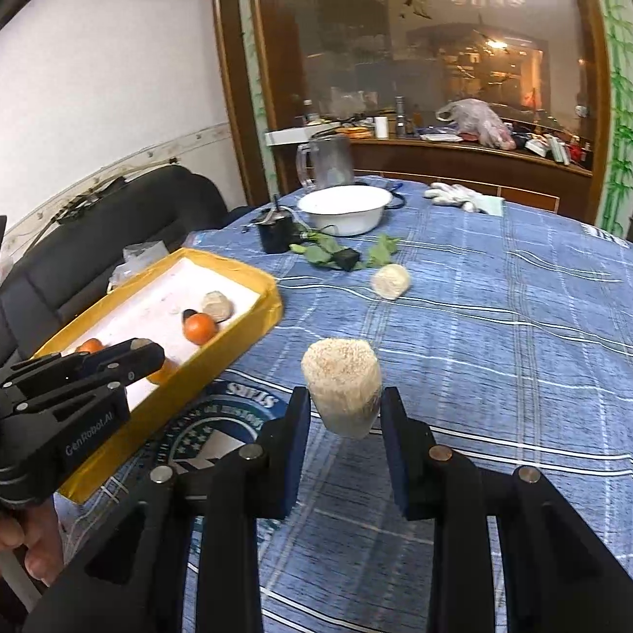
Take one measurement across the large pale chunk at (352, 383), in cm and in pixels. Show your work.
True size ≈ 2.8 cm
Opposite edges: (311, 397), (381, 375)
Size in pixels = √((381 − 311)² + (397 − 375)²) = 73 px
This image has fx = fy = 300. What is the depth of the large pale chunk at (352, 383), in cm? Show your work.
Depth = focal length × true size ÷ size in pixels = 300 × 2.8 ÷ 73 = 11.5 cm
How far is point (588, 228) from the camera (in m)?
0.411
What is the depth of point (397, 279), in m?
0.300
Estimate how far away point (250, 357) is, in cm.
26.7
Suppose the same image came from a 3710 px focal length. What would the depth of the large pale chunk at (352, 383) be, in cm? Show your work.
Depth = focal length × true size ÷ size in pixels = 3710 × 2.8 ÷ 73 = 142.3 cm
